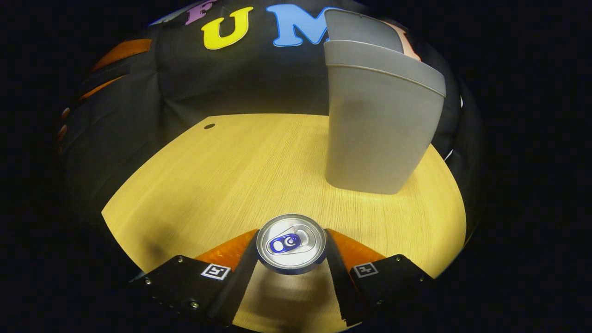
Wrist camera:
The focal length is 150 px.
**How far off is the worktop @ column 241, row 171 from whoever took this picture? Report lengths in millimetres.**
328

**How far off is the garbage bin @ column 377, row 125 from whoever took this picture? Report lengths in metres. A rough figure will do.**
0.17

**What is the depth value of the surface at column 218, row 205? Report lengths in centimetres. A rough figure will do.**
26

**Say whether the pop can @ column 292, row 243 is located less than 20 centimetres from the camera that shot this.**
yes

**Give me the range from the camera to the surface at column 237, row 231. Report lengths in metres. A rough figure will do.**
0.22

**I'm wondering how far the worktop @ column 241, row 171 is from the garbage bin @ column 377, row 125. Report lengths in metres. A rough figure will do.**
0.29

